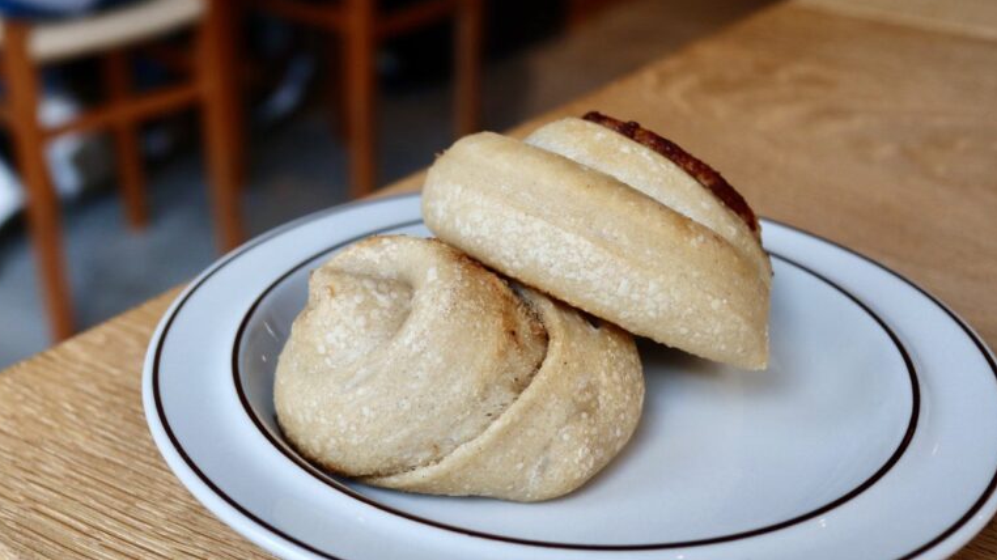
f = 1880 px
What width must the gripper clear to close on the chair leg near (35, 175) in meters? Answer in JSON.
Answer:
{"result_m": 0.03}
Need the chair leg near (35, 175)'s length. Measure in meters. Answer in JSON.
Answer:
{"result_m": 0.43}
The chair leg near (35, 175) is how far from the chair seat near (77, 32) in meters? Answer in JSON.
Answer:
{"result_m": 0.21}
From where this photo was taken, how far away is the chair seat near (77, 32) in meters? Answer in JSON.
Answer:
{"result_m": 2.48}
